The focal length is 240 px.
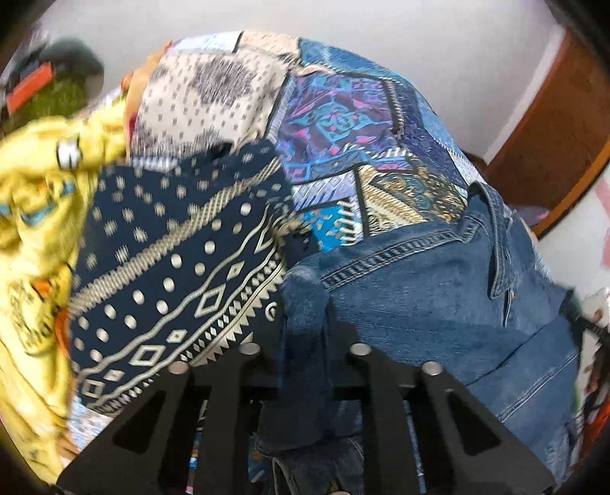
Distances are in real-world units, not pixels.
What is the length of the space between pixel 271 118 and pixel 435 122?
427mm

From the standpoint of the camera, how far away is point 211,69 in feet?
0.84

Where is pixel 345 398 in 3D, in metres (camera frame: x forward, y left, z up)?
(0.066, -0.013, -0.052)

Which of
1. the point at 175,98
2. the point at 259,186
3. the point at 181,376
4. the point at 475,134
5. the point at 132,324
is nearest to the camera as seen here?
the point at 181,376

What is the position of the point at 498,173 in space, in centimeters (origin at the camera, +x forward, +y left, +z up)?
(148.0, -171.4, 64.5)

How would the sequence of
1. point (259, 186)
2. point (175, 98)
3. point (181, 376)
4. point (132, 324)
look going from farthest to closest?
point (175, 98)
point (259, 186)
point (132, 324)
point (181, 376)

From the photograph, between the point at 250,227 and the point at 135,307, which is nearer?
the point at 135,307

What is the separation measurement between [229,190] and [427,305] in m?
0.18

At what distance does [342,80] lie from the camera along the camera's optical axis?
0.34 m

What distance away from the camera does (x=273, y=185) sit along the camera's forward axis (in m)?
0.21

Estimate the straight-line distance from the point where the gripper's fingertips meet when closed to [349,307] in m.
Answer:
0.03

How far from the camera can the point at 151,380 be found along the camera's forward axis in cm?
10.4

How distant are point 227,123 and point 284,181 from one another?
156 millimetres

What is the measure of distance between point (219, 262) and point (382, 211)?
5.40 inches

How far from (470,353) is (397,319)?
0.09 metres

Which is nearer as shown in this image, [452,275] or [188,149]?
[452,275]

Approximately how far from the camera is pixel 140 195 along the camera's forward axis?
169 mm

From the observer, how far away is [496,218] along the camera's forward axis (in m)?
0.17

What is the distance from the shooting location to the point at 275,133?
290mm

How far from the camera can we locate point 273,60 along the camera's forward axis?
0.31m

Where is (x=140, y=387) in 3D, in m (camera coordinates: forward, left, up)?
(0.099, 0.104, -0.089)

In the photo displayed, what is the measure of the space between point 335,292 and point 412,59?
4.877ft

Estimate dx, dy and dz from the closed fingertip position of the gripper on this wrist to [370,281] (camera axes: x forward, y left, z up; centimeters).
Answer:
(0.8, -4.0, 1.3)

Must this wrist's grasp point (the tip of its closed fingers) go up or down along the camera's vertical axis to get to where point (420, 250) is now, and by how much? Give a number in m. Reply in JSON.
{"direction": "up", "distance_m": 0.031}

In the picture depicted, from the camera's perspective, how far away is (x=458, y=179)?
1.208ft

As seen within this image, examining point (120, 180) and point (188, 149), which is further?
point (188, 149)

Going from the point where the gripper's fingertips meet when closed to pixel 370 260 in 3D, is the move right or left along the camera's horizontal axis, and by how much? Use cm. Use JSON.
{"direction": "right", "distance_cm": 4.1}
